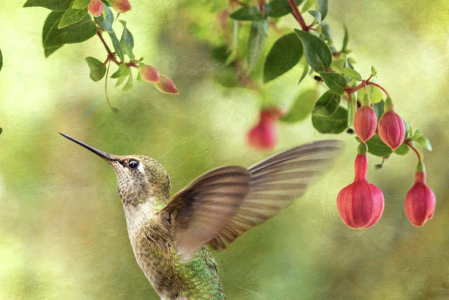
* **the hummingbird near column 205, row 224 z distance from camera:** 20 cm
